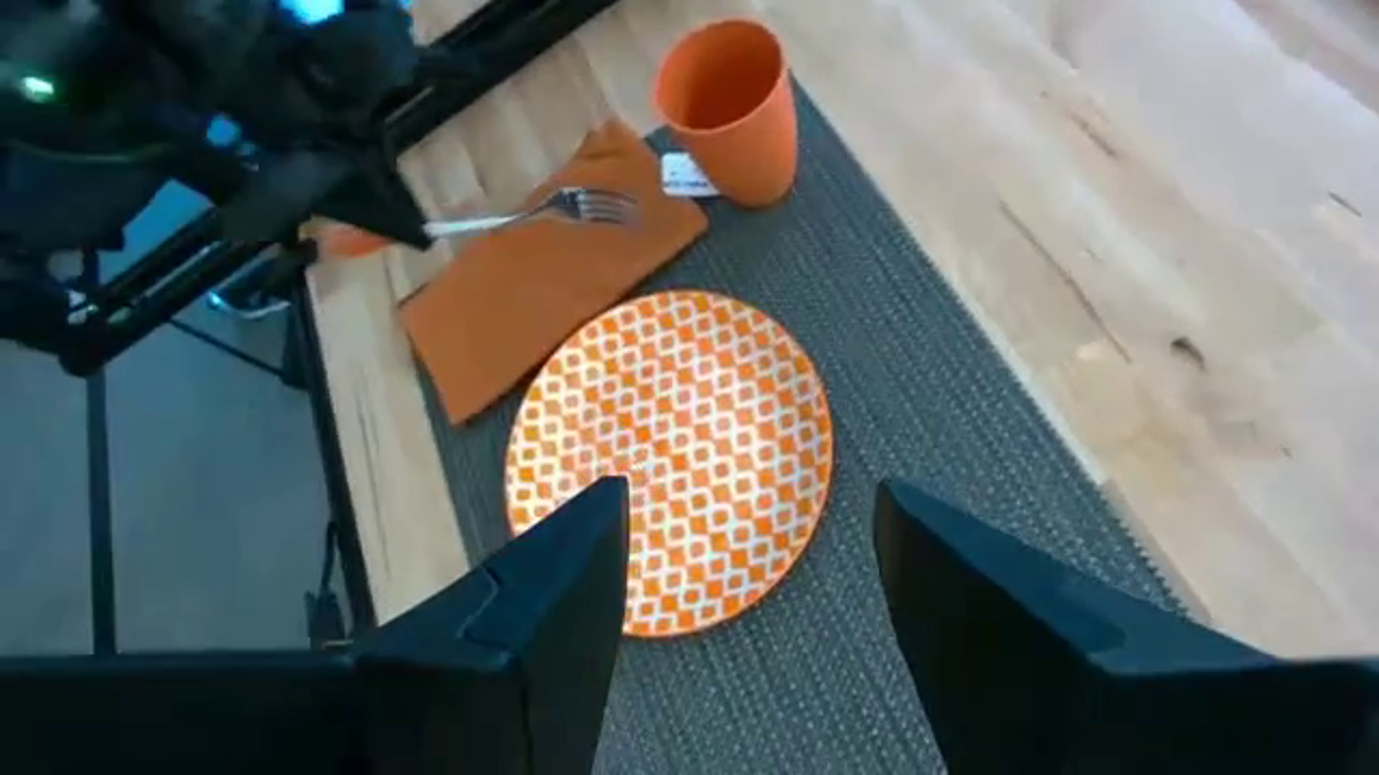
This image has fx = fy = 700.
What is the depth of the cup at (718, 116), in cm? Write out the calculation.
Real span ≈ 7.4 cm
Edges: (668, 125), (791, 105)
Span in the image = √((791 − 668)² + (125 − 105)²) = 125 px
Depth = focal length × real span / span in the image = 700 × 7.4 / 125 = 41.4 cm
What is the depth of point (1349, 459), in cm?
32.3
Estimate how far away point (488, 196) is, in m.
0.581
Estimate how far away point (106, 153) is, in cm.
32.4
